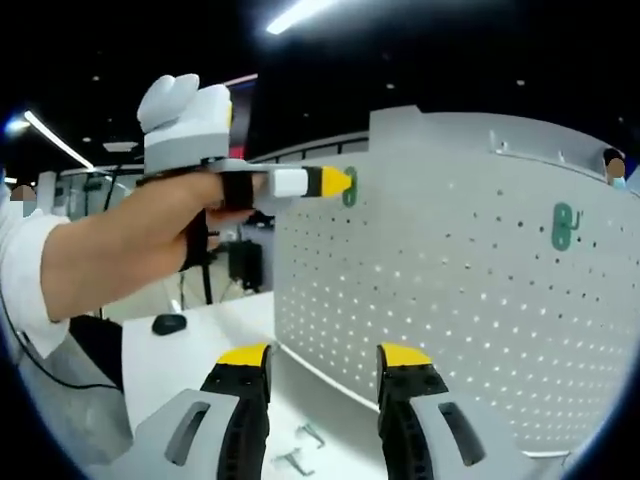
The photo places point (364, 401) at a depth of 274 millimeters.
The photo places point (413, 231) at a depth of 216 millimeters.
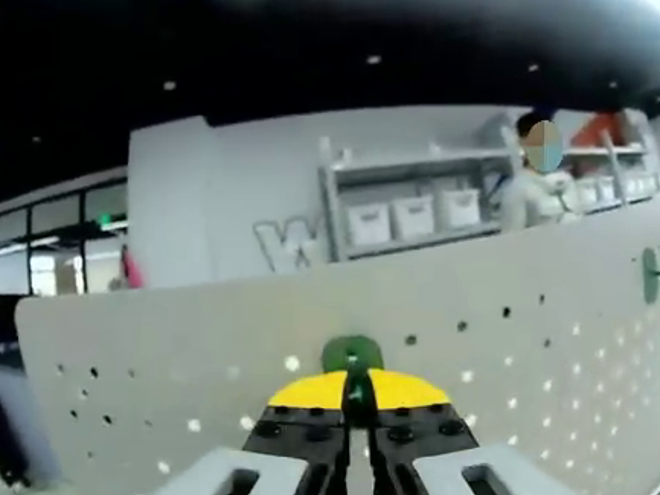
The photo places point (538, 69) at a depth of 2280 millimeters.
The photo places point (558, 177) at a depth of 1524 millimeters.
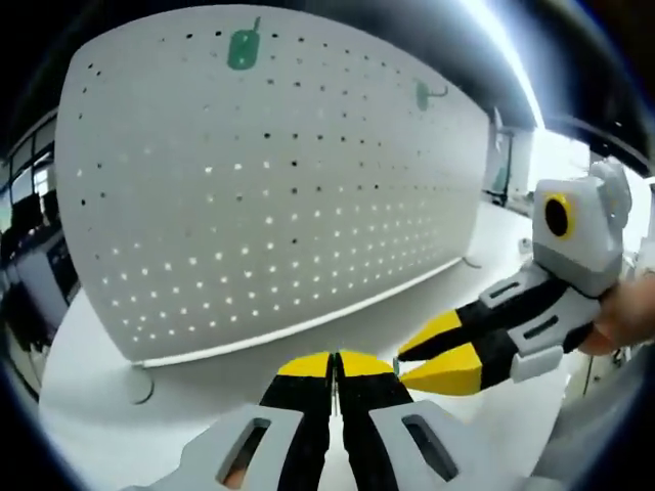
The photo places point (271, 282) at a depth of 225 millimeters.
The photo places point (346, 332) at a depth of 274 millimeters.
